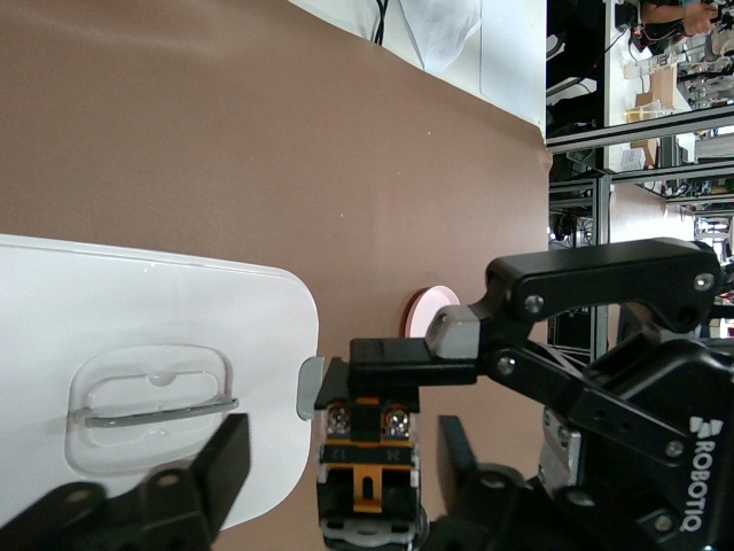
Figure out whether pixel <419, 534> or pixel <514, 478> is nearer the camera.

Pixel <514, 478>

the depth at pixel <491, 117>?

1.039 meters

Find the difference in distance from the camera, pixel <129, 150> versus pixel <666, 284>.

0.301 meters

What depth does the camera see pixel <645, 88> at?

2.067 meters

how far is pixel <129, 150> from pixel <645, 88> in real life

2.352 meters

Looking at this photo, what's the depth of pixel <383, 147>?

0.761 meters

